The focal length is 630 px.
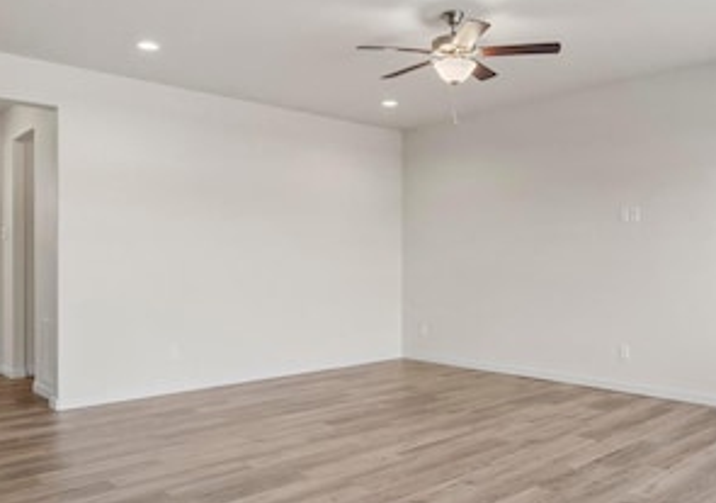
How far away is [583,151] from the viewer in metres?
6.11

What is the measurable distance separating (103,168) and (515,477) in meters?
4.18

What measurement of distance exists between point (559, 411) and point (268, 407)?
2.37 m

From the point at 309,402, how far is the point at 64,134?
2984mm

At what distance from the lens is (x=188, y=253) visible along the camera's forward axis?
237 inches

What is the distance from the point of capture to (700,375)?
16.9 ft

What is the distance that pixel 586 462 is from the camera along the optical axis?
362 cm

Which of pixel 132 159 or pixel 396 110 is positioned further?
pixel 396 110

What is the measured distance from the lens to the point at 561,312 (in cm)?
620

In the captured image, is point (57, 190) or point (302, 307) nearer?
point (57, 190)

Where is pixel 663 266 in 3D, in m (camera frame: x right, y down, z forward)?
(2.69, 0.15, 5.45)

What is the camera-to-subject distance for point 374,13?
166 inches

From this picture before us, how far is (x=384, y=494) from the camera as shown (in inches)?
124

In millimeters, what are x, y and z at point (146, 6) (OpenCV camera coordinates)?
(-1315, -1512, 4146)

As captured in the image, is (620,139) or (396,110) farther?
(396,110)

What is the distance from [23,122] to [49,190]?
125 cm

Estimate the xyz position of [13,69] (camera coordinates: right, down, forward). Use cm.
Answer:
(-267, -138, 514)

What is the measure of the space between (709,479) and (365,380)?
3.58 meters

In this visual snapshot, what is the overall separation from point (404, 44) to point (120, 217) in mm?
2823

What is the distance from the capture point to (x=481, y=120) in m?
7.08

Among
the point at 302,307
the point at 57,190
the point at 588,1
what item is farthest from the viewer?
the point at 302,307

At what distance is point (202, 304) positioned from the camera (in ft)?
19.9

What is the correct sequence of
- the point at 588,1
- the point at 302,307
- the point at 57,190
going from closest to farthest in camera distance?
the point at 588,1, the point at 57,190, the point at 302,307
